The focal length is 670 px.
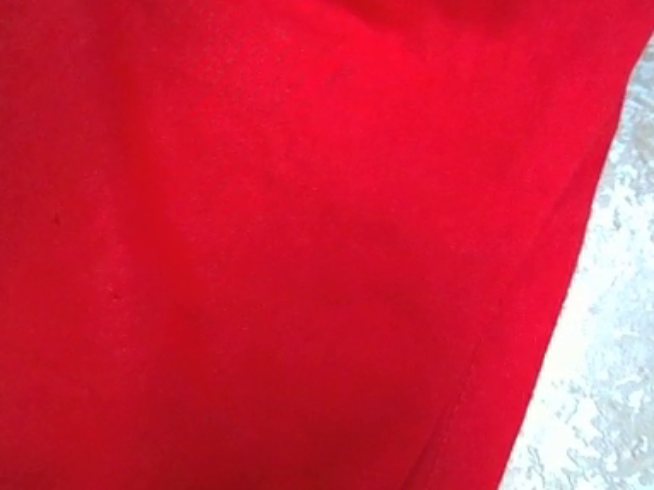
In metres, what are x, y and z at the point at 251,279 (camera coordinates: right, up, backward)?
(-0.014, -0.006, -0.123)

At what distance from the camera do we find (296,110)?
0.126 m

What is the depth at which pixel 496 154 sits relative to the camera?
130mm

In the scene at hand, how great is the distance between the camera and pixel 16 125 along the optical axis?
0.120m

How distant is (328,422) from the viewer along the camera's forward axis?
12.2 cm

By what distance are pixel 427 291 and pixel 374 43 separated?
1.90 inches

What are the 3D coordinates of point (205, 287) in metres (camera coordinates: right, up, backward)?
(-0.022, -0.008, -0.121)

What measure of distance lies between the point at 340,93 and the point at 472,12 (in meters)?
0.031

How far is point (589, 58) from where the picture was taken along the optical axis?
13.4 centimetres

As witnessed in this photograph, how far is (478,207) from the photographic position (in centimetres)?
12.9

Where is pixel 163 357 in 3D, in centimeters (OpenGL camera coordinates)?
(-3.0, -2.0, -11.9)

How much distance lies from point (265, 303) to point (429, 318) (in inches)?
1.23

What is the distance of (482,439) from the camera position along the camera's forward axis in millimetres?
126

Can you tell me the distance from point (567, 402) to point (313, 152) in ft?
0.229

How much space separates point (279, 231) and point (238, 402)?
32 mm

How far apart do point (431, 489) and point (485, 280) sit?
41 millimetres

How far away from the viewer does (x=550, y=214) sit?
131 millimetres

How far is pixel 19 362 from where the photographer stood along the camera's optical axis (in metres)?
0.117
